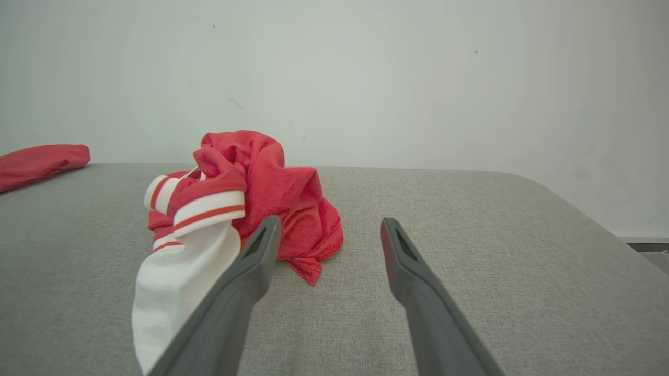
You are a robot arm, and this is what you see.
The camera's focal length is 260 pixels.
> If I'm looking through this camera, how far away is the spot at pixel (x=120, y=207) in cm? Return JSON.
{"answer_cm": 31.0}
> Give me the range from the camera to the spot at pixel (x=86, y=305). [cm] Return JSON.
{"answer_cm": 19.2}
> Estimate depth: the spot at pixel (x=508, y=144). [cm] Return JSON.
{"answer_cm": 59.4}
